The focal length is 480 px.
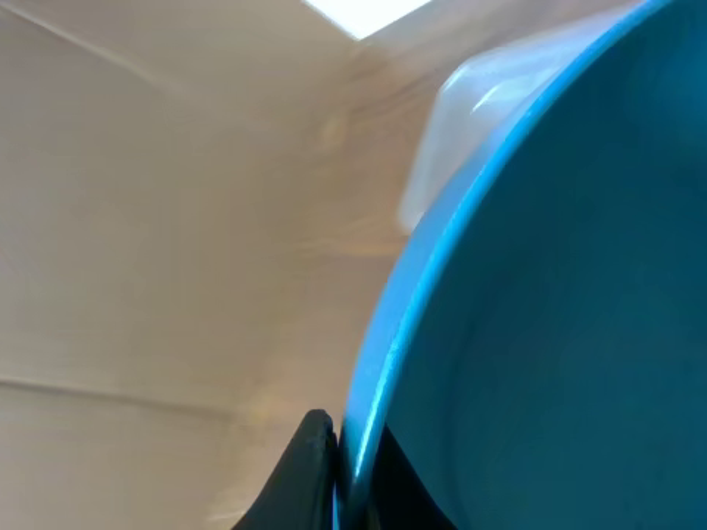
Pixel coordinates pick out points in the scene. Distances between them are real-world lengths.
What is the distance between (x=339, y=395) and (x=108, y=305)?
0.303 meters

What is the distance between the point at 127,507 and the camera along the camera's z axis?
1.950 ft

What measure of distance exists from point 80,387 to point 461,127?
1.703 ft

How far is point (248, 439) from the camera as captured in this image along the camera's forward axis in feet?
2.209

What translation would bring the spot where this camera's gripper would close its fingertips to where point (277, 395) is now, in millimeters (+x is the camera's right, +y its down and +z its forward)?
(-101, 143, 553)

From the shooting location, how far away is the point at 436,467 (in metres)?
0.111

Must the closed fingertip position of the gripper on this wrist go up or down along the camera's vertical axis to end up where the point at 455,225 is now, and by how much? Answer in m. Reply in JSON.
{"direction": "up", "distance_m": 0.040}

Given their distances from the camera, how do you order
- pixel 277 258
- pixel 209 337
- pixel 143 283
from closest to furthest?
pixel 143 283 → pixel 209 337 → pixel 277 258

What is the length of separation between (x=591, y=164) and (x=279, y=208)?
615mm

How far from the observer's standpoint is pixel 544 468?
0.406ft

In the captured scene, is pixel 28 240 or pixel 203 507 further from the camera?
pixel 203 507

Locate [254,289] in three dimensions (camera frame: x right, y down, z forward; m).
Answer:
(-0.142, 0.034, 0.680)

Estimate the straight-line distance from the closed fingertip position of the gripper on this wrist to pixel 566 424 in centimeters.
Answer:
6.6

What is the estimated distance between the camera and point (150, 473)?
0.609m

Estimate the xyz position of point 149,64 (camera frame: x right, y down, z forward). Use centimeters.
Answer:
(-26.0, -25.6, 59.9)

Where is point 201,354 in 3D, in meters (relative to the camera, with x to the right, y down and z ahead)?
(-0.206, 0.120, 0.640)

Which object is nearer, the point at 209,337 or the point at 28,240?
the point at 28,240

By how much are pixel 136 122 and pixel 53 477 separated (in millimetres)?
438

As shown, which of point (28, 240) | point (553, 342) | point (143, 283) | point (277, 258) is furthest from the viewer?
point (277, 258)

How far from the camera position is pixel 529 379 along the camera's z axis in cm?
12.0

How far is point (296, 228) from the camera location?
715 millimetres

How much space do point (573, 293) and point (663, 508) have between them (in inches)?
2.77

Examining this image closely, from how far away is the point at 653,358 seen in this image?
131 mm

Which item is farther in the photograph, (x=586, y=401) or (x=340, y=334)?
(x=340, y=334)

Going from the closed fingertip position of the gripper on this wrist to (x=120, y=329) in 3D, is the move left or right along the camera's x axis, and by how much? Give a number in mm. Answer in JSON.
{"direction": "left", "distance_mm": 287}

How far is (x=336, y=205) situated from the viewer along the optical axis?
0.671 meters

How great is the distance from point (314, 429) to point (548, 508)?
0.080 meters
